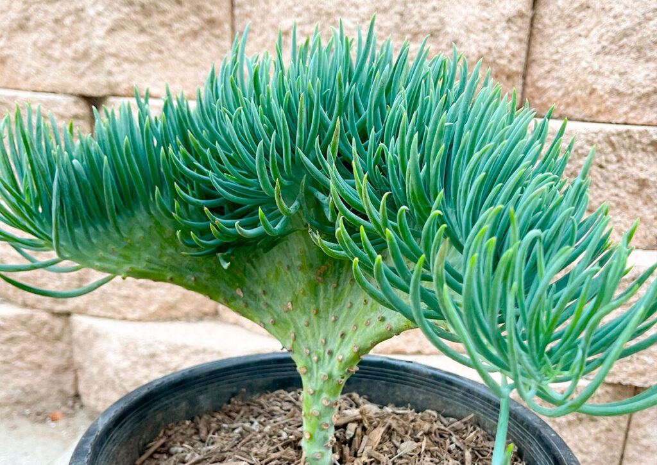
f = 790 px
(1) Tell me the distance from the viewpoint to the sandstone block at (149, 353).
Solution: About 41.8 inches.
